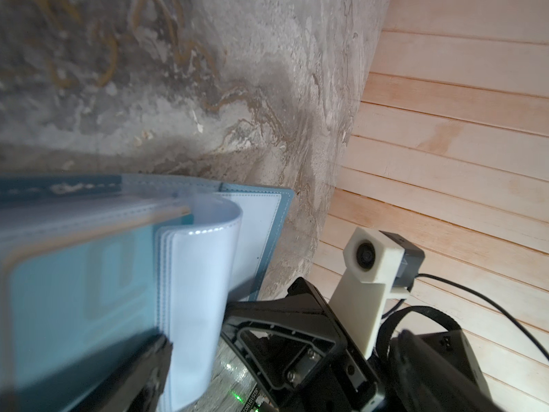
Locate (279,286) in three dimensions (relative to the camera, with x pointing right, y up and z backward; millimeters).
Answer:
(7, -104, -315)

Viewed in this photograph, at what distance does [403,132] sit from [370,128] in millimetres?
67

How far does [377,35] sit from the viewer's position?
0.391 meters

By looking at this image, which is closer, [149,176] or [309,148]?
[149,176]

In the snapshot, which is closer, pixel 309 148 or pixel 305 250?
pixel 309 148

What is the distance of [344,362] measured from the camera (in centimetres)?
16.1

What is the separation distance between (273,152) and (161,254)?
0.110 metres

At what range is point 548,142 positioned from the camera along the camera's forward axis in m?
0.398

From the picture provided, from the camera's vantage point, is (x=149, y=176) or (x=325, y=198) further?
(x=325, y=198)

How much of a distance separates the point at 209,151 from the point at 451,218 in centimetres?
55.0

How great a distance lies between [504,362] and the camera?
47.9cm

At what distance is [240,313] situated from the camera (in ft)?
0.466

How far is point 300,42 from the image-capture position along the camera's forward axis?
0.525ft

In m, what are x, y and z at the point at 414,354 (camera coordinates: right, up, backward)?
(0.049, -0.048, -0.078)

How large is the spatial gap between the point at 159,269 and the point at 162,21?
3.14 inches

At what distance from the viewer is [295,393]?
6.26 inches

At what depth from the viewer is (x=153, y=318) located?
92 millimetres
